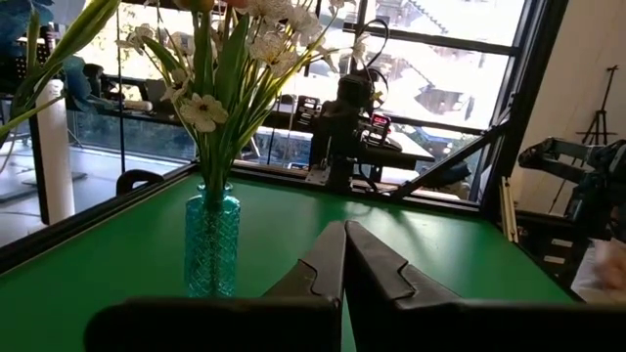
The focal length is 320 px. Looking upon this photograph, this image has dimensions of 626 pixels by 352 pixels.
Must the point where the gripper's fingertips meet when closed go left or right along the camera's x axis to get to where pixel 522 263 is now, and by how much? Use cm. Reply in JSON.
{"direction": "right", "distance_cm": 35.4}

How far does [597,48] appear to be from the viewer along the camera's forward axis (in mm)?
2821

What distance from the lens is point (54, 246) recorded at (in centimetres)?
41.7

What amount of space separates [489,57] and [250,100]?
3518 millimetres

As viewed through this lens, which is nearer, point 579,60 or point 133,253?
point 133,253

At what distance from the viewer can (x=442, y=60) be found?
307.3 centimetres

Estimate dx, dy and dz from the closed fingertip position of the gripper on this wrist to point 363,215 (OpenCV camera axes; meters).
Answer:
(0.089, 0.058, 0.554)

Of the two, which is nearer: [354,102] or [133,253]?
[133,253]

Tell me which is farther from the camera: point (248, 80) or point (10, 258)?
point (10, 258)

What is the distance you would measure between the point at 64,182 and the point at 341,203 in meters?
2.09

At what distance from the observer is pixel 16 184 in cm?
251.2

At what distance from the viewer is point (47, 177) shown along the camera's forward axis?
6.286ft

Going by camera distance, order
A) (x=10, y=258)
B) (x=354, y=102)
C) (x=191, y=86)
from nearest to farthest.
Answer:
(x=191, y=86)
(x=10, y=258)
(x=354, y=102)

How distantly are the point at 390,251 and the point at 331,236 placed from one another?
1.8 cm

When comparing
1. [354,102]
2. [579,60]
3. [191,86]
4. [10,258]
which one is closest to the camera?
[191,86]

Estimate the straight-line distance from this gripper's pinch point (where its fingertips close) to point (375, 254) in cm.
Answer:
3.2

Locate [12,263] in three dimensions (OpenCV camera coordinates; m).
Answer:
(-0.355, 0.099, 0.367)

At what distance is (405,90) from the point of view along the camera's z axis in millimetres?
3119

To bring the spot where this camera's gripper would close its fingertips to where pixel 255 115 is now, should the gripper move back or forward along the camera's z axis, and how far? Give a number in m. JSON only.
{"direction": "forward", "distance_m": 0.185}

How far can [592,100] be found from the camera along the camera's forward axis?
2.93 metres

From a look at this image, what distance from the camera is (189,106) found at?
257 mm

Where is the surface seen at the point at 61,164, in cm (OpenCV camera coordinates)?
(-157.9, -8.7, 194.0)

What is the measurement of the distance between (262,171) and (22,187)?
272.6 centimetres

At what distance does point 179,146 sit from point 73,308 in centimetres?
328.8

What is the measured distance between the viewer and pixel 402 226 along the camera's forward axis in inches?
25.24

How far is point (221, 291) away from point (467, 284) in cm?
34.9

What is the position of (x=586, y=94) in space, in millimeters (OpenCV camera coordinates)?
(2524, -788, 2922)
